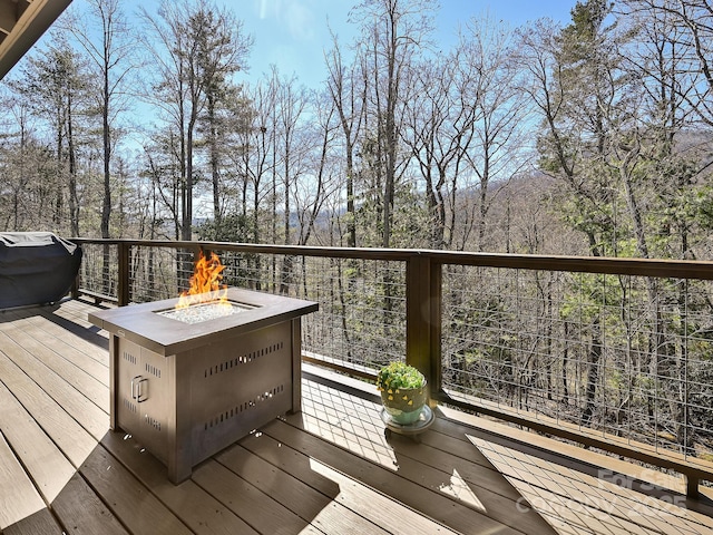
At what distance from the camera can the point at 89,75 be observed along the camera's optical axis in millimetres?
10320

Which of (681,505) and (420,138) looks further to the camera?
(420,138)

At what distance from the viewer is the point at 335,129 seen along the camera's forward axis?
10688 mm

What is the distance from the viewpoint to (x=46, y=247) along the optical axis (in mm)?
4574

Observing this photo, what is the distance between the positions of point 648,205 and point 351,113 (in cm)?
715

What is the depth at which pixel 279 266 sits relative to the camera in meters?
10.6

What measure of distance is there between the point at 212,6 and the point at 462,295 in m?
10.4

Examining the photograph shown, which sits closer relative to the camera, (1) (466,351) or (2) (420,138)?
(1) (466,351)

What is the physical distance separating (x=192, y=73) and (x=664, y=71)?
36.1 ft

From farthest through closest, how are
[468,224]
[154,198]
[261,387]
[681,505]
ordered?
[154,198], [468,224], [261,387], [681,505]

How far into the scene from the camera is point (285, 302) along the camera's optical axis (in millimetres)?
2119

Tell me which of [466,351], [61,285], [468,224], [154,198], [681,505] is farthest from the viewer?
[154,198]

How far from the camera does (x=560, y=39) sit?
26.4ft

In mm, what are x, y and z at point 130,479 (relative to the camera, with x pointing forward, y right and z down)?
(1533, -927, 872)

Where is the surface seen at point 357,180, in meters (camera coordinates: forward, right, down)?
(10.27, 0.02, -2.41)

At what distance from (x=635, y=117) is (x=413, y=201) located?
15.4 ft

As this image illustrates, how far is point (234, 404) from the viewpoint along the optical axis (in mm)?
1768

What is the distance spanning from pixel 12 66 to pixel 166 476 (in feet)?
10.6

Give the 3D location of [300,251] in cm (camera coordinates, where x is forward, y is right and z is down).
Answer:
(261, -39, -11)

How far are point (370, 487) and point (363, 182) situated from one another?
9230mm

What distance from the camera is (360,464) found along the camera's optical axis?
1.65 metres

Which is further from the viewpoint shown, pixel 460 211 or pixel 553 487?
pixel 460 211

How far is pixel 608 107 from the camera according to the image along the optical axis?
7.11 meters
